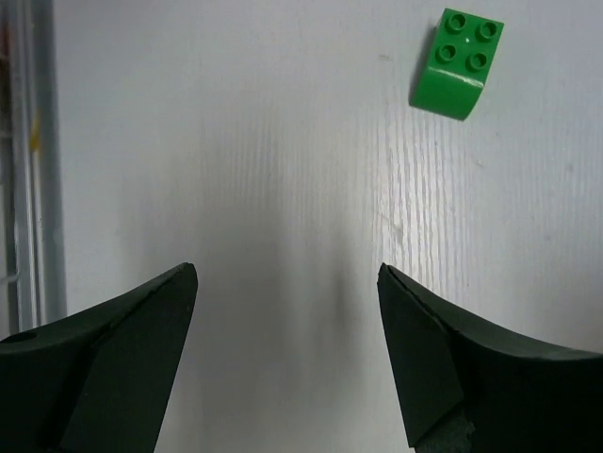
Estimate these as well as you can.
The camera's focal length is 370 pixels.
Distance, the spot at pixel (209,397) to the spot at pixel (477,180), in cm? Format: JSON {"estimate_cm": 20.7}
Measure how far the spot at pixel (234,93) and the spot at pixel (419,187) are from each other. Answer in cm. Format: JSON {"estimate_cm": 12.4}
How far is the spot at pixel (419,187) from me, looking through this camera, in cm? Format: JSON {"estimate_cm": 21.4}
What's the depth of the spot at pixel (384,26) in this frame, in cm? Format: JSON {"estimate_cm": 21.4}
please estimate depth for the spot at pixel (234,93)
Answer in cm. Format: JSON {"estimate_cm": 22.3}
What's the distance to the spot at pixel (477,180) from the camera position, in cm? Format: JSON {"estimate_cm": 21.1}
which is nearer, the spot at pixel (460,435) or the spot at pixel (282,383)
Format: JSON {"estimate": "spot at pixel (460,435)"}
